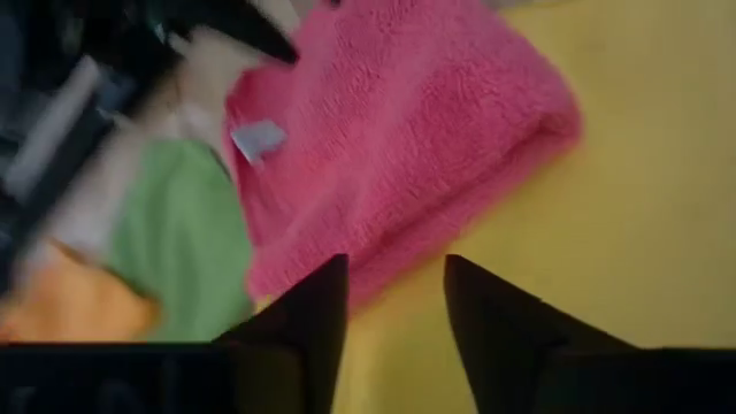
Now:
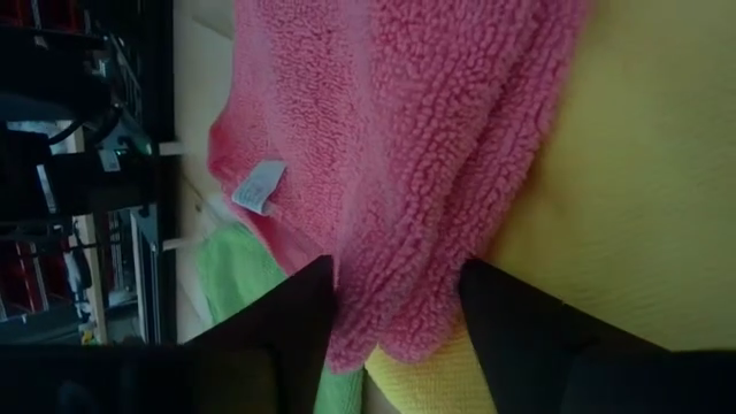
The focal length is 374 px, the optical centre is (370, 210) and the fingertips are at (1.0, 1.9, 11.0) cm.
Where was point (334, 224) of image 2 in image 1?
[299, 203]
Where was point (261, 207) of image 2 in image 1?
[251, 155]
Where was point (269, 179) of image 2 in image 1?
[267, 139]
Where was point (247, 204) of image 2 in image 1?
[242, 147]
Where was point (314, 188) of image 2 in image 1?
[300, 168]
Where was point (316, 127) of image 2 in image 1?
[328, 128]
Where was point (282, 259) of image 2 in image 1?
[245, 202]
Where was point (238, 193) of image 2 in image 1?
[239, 134]
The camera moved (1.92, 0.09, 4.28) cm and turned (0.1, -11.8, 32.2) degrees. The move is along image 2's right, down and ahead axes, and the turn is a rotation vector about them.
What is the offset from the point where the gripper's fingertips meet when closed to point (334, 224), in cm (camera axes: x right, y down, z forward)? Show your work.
Match in image 1: (299, 203)
Lens distortion: small
With the camera's turn undone = (299, 203) rotated by (-0.1, 11.8, -32.2) degrees = (380, 221)
Disparity in x = 380 − 334 = 46 px
Pixels from centre = 380 − 370 = 10 px
Depth = (focal length × move right − pixels from centre × move ahead) / disparity = (374 × 1.92 − 10 × 4.28) / 46 = (718.08 − 42.8) / 46 = 675.28 / 46 = 14.7 cm
Right of the camera = (x − centre x) × depth / focal length = (334 − 370) × 14.7 / 374 = -1.4 cm
Down from the camera = (y − centre y) × depth / focal length = (224 − 210) × 14.7 / 374 = 0.6 cm
From the fingertips = (right, down, depth) − fingertips = (-1.4, 0.6, 14.7) − (1.0, 1.9, 11.0) = (-2.4, -1.3, 3.7) cm
If I closed now, would that point be between the fingertips? no
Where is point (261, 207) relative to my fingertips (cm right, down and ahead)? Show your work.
Match in image 1: (251, 155)
Lens distortion: small
With the camera's turn undone = (251, 155) rotated by (-0.1, 11.8, -32.2) degrees = (318, 206)
Disparity in x = 318 − 261 = 57 px
Pixels from centre = 318 − 370 = -52 px
Depth = (focal length × move right − pixels from centre × move ahead) / disparity = (374 × 1.92 − (-52) × 4.28) / 57 = (718.08 − (-222.56)) / 57 = 940.64 / 57 = 16.5 cm
Right of the camera = (x − centre x) × depth / focal length = (261 − 370) × 16.5 / 374 = -4.8 cm
Down from the camera = (y − centre y) × depth / focal length = (207 − 210) × 16.5 / 374 = -0.1 cm
From the fingertips = (right, down, depth) − fingertips = (-4.8, -0.1, 16.5) − (1.0, 1.9, 11.0) = (-5.8, -2.0, 5.5) cm
If I closed now, would that point be between the fingertips? no
